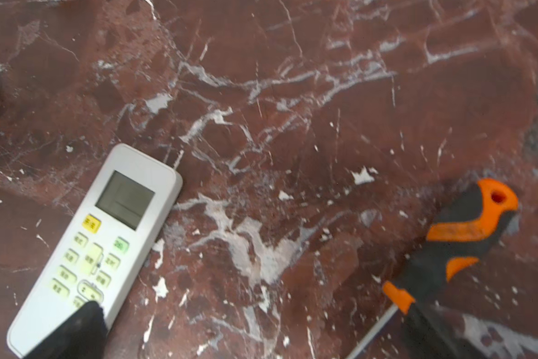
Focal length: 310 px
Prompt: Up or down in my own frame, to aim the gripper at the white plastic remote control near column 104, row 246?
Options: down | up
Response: down

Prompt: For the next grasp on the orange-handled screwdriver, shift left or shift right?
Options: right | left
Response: right

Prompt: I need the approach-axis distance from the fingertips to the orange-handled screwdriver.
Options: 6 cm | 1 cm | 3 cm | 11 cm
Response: 6 cm

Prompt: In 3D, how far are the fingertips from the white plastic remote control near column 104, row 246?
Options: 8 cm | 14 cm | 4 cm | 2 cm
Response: 14 cm

